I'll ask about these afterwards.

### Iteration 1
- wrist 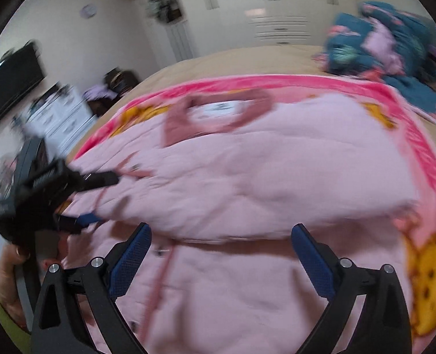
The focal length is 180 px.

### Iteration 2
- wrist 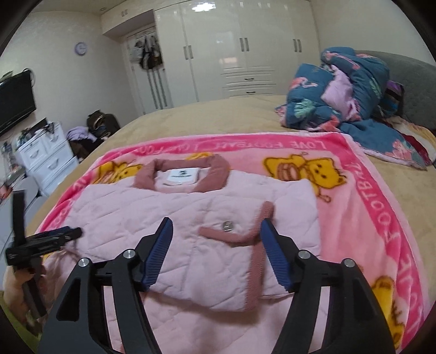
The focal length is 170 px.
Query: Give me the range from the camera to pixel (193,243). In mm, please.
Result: 199 millimetres or so.
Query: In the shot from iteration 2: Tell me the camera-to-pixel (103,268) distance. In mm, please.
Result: 61 millimetres or so.
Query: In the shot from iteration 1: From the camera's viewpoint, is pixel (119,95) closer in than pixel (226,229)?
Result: No.
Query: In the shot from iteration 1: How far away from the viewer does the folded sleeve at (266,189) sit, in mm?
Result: Its depth is about 150 millimetres.
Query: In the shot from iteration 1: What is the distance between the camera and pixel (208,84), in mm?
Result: It's 552 millimetres away.
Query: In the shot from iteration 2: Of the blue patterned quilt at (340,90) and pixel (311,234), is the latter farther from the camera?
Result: No.
